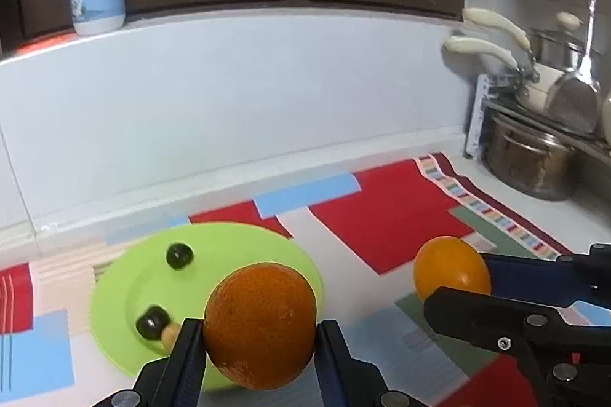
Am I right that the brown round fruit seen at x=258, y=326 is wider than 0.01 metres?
yep
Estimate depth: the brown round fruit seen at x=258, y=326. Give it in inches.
4.0 inches
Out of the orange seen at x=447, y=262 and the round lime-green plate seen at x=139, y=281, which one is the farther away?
the round lime-green plate
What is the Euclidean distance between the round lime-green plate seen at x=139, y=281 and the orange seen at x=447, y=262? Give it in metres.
0.307 metres
